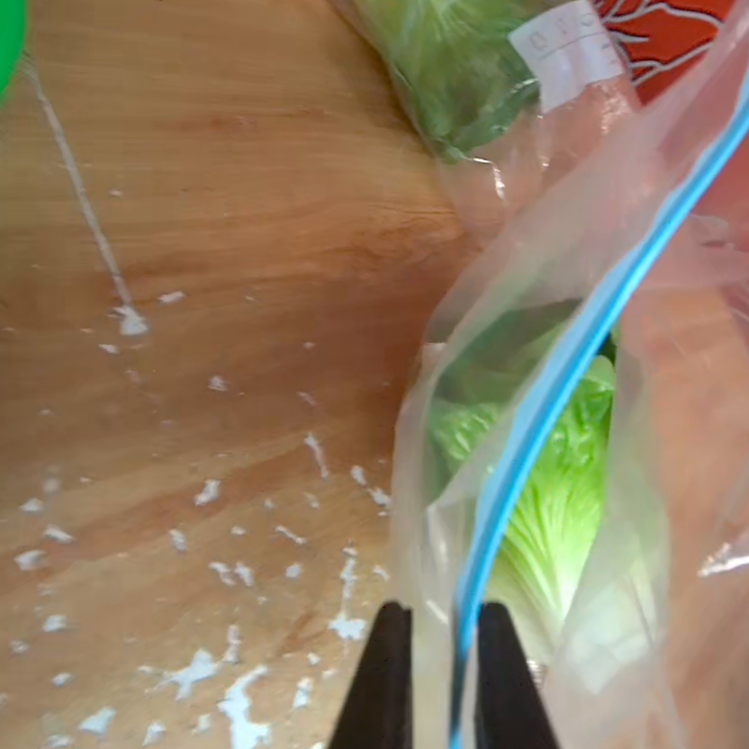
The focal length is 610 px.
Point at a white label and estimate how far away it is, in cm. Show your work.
Location: (563, 43)
Edge pixels: (545, 12), (583, 87)
Span in pixels = sqrt((583 - 545)**2 + (87 - 12)**2) = 84 px
Real span ~ 5.1 cm
Depth = focal length * real span / span in pixels = 610 * 5.1 / 84 = 37.0 cm
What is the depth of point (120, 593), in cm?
22.7
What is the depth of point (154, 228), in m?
0.288
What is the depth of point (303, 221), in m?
0.341
